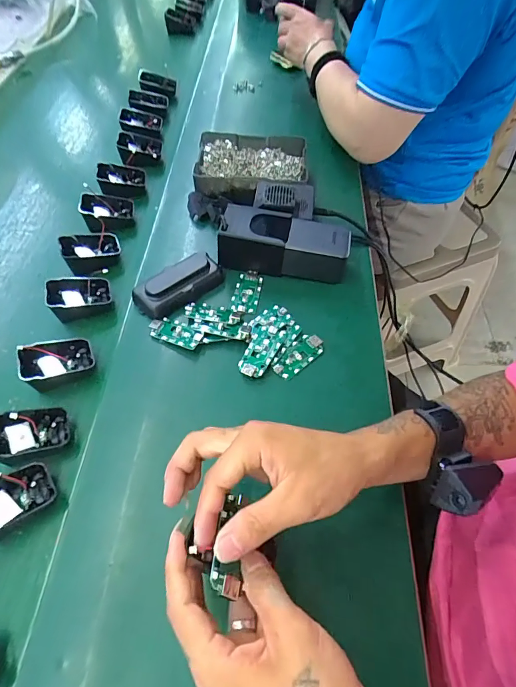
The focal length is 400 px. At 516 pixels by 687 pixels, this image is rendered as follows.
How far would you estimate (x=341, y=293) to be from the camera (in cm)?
48.8

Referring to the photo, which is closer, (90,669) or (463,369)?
(90,669)

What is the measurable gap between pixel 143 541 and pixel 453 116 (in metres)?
0.694

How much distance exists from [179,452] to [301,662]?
143 millimetres

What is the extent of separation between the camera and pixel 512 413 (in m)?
0.348

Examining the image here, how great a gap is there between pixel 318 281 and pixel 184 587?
364 millimetres

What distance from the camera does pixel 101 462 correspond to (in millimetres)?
368

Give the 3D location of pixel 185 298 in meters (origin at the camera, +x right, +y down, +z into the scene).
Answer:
(-0.086, -0.053, 0.465)

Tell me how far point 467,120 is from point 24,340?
707 mm

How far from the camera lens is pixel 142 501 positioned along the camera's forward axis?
1.139 ft

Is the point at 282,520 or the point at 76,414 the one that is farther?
the point at 76,414

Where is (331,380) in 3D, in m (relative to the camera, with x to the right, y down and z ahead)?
(0.079, 0.040, 0.424)

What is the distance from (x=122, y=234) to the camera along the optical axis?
55.5 cm

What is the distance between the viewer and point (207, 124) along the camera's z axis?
0.736 metres

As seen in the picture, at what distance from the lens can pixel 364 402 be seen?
40.9 cm

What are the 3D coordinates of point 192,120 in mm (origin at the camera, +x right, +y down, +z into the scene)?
(-121, -413, 732)

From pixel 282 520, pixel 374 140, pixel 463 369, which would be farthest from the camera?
pixel 463 369

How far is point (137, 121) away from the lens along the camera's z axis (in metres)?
0.674

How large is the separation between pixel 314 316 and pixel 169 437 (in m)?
0.211

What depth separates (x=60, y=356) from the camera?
420mm

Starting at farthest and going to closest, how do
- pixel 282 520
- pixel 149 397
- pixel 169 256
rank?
pixel 169 256 > pixel 149 397 > pixel 282 520

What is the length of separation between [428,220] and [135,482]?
67.5cm

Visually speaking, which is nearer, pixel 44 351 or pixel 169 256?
pixel 44 351
